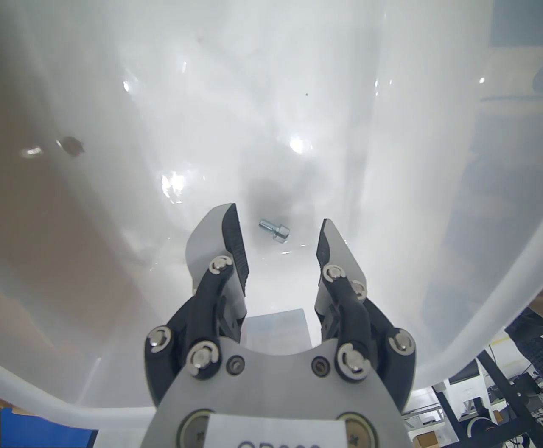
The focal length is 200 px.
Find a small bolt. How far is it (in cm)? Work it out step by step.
Location: (274, 231)
Opposite edges: (258, 224), (287, 237)
Apparent size = sqrt((287 - 258)^2 + (237 - 224)^2) = 32 px
Actual size: about 2.4 cm
Depth = focal length * actual size / apparent size = 200 * 2.4 / 32 = 15.0 cm
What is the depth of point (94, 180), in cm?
12.2
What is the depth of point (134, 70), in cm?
9.4
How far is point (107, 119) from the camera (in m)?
0.105
